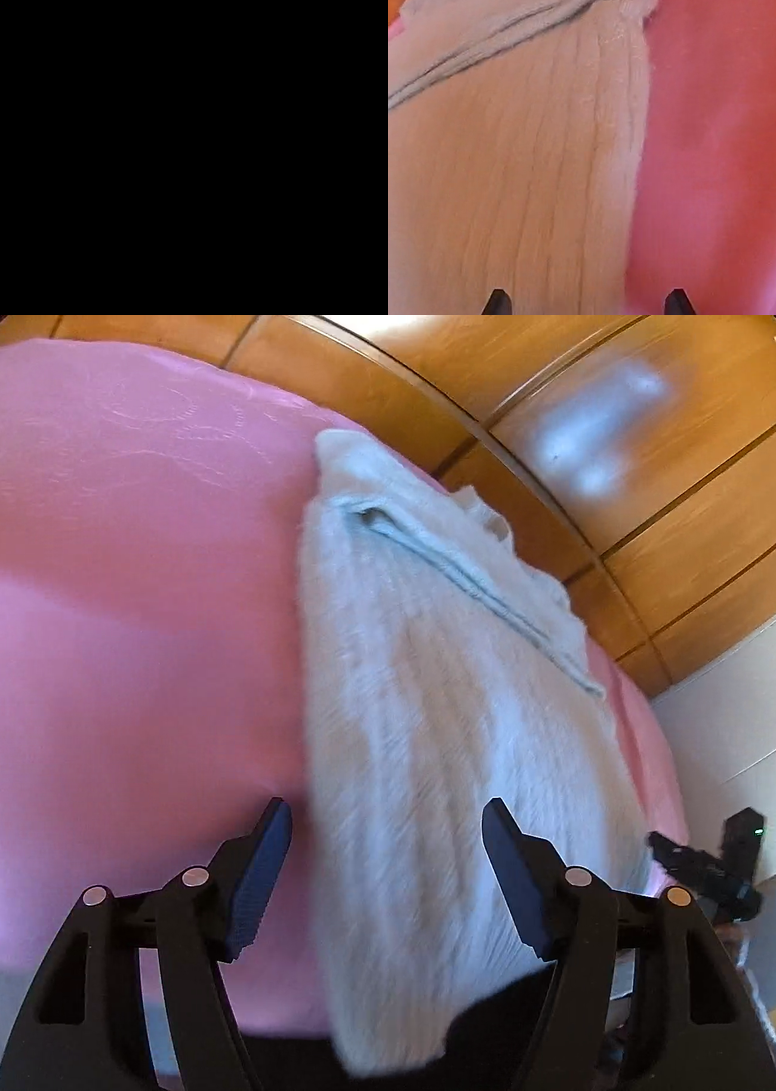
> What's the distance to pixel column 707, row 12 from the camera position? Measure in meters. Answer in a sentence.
Pixel column 707, row 12 lies at roughly 0.234 meters from the camera.
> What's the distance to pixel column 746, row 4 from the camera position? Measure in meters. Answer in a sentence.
Pixel column 746, row 4 lies at roughly 0.223 meters from the camera.
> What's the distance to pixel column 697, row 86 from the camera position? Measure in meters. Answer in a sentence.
Pixel column 697, row 86 lies at roughly 0.197 meters from the camera.
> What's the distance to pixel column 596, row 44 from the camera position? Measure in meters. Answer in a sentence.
Pixel column 596, row 44 lies at roughly 0.238 meters from the camera.
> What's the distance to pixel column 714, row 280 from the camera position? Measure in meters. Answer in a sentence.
Pixel column 714, row 280 lies at roughly 0.133 meters from the camera.
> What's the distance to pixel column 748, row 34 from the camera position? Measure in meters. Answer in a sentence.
Pixel column 748, row 34 lies at roughly 0.207 meters from the camera.
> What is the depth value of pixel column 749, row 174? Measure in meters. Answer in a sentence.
Pixel column 749, row 174 is at a depth of 0.153 meters.
